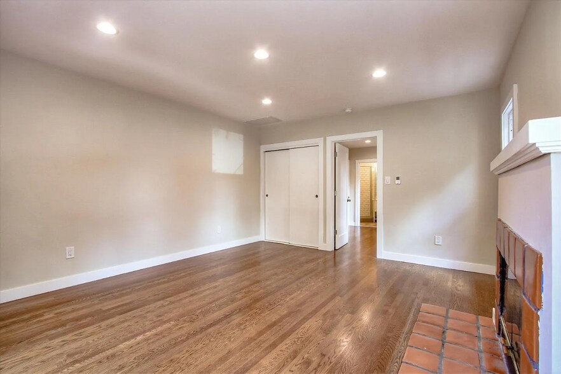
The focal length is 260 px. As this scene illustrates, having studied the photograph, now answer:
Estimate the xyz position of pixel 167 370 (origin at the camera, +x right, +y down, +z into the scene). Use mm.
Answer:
(-663, 1078, 1511)

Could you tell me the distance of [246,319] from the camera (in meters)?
2.11

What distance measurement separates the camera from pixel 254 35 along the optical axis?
213cm

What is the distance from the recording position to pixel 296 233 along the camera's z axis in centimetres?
502

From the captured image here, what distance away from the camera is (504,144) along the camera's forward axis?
309cm

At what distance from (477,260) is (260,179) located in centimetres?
381

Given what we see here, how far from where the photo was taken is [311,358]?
1616 mm

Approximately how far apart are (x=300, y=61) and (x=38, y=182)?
293 cm

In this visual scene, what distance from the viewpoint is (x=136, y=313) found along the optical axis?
2.22 m

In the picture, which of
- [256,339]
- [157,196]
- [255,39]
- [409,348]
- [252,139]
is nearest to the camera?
[409,348]

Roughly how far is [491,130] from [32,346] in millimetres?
4964

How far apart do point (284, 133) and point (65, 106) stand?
10.9 feet

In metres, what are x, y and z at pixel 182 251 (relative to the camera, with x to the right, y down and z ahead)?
(-1.51, 0.99, 3.96)

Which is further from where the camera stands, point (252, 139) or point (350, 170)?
point (350, 170)

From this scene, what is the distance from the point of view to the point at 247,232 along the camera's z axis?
5164 mm

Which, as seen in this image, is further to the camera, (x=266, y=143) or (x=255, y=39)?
(x=266, y=143)

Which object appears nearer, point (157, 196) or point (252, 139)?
point (157, 196)

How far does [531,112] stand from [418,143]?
77.4 inches

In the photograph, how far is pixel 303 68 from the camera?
272 cm

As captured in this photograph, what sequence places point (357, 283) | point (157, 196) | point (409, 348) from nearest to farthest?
point (409, 348), point (357, 283), point (157, 196)

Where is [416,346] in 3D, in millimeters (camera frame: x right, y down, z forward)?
(743, 875, 1407)

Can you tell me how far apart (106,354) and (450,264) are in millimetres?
3885

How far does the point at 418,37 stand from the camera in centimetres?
217
